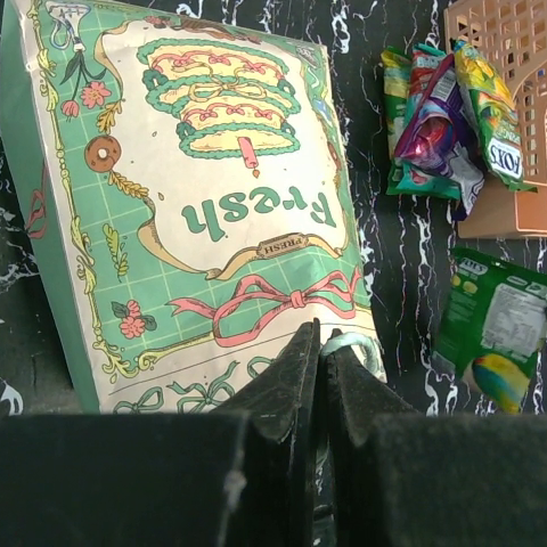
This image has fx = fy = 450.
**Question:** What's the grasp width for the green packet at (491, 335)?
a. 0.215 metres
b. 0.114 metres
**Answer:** b

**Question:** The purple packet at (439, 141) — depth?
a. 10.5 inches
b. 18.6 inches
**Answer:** b

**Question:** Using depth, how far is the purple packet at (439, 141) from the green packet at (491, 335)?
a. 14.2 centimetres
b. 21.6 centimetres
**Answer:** b

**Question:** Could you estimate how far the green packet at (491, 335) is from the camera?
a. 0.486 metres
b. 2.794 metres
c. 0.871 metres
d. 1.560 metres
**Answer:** a

